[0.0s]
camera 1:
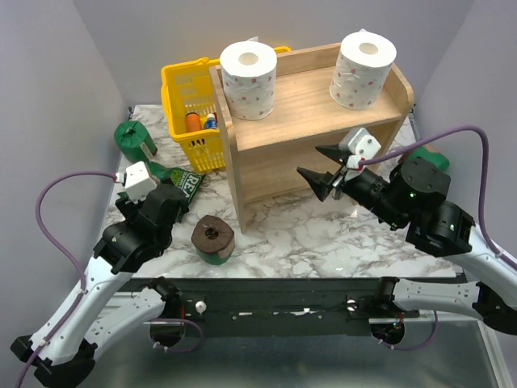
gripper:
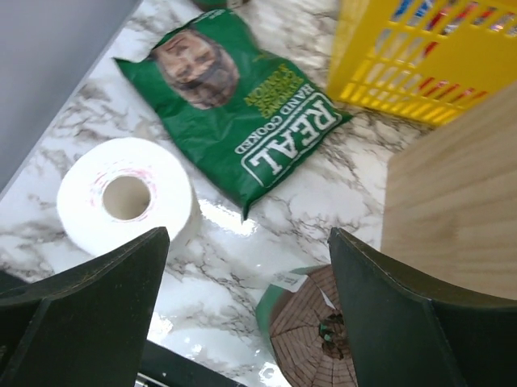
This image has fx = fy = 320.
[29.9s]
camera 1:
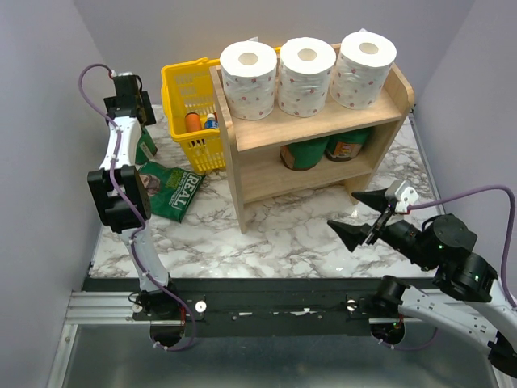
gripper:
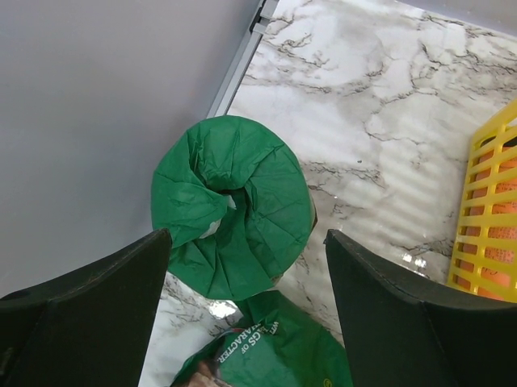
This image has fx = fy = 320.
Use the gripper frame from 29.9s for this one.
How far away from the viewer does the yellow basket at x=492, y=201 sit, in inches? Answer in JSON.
{"estimate_in": 8.5}

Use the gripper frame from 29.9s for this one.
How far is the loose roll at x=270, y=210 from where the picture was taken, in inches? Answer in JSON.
{"estimate_in": 7.9}

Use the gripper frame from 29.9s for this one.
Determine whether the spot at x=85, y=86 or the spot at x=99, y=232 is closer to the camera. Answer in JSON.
{"estimate": "spot at x=85, y=86"}

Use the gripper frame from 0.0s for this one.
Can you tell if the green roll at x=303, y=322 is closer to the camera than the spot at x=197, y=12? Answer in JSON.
{"estimate": true}

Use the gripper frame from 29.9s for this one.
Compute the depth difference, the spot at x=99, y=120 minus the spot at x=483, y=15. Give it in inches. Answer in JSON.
{"estimate_in": -2.8}

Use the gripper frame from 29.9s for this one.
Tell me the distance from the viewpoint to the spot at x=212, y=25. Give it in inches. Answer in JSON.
{"estimate_in": 11.7}

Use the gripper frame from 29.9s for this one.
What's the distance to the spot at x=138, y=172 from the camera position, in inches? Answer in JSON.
{"estimate_in": 11.2}

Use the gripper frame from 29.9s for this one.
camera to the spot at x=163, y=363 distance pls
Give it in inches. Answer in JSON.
{"estimate_in": 12.8}

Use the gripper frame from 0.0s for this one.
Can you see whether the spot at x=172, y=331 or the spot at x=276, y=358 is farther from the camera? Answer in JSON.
{"estimate": "spot at x=172, y=331"}

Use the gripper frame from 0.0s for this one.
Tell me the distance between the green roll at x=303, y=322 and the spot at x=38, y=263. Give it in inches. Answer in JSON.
{"estimate_in": 11.7}

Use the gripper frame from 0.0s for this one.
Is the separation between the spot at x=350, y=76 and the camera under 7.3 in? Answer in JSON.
{"estimate": false}

